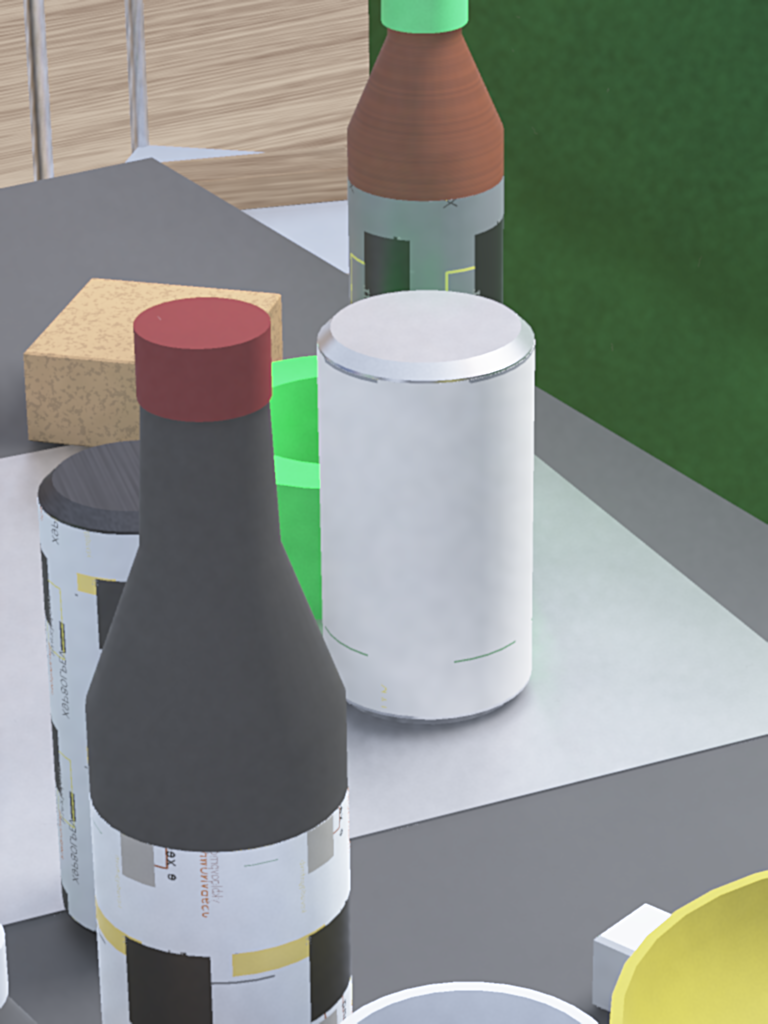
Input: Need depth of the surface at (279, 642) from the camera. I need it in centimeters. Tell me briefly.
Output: That's 73.0 centimeters.
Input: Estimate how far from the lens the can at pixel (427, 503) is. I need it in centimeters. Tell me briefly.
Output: That's 98.5 centimeters.
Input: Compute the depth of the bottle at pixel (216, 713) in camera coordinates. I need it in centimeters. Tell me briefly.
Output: 72.6 centimeters.
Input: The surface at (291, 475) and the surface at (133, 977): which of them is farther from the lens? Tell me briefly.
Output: The surface at (291, 475), it's more distant.
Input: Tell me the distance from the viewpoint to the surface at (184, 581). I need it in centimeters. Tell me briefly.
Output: It's roughly 72.4 centimeters from the lens.
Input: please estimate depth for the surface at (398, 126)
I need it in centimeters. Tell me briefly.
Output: Roughly 114.3 centimeters from the viewpoint.
